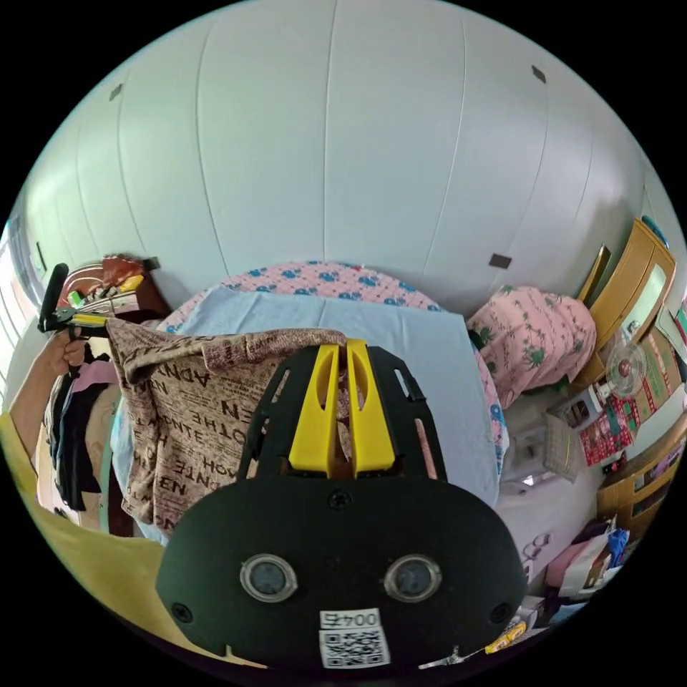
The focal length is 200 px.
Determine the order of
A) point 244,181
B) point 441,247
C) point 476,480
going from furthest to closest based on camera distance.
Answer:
point 441,247, point 244,181, point 476,480

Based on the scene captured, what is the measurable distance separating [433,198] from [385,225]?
0.924 feet

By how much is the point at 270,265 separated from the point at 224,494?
1.194m

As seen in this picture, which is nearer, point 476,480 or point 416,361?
point 476,480

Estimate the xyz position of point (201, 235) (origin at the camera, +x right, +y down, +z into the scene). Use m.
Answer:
(-0.777, -0.620, 0.829)

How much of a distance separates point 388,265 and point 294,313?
0.634 meters

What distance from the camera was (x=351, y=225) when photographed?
0.889 m

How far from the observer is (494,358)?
41.11 inches

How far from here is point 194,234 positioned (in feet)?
2.659

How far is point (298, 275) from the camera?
985 millimetres

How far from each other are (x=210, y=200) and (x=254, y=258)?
1.347 ft

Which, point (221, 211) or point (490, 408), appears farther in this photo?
point (221, 211)

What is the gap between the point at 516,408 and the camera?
51.12 inches

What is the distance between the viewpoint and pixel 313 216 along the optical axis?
0.846 metres

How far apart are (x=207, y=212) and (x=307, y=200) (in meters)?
0.531

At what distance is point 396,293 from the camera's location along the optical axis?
2.966ft

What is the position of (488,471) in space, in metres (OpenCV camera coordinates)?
(0.433, 0.363, 0.432)

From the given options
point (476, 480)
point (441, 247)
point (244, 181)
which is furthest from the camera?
point (441, 247)

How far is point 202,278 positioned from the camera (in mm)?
1032

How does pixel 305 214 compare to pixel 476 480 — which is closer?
pixel 476 480

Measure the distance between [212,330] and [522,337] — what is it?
5.215ft

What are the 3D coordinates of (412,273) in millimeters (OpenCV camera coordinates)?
(421, -455, 1108)

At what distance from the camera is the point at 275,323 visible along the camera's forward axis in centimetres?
76.1
